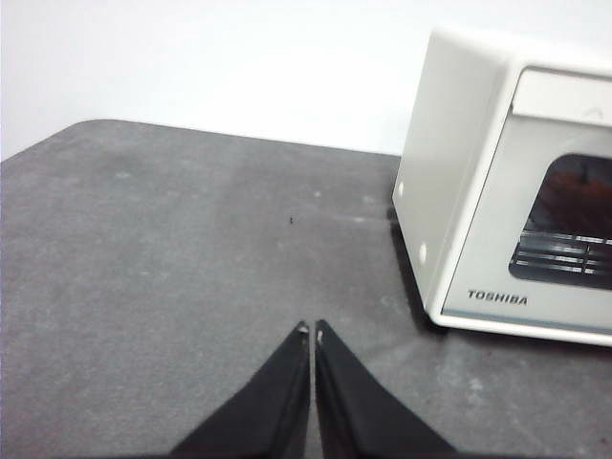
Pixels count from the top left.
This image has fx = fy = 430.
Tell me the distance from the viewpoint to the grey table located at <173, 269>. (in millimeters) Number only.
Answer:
374
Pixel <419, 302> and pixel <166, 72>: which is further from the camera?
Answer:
pixel <166, 72>
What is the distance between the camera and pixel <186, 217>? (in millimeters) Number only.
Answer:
459
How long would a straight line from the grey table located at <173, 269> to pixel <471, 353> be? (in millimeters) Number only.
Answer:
250
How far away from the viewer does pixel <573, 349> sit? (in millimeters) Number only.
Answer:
342
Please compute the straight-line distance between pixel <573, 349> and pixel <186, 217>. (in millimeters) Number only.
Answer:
372
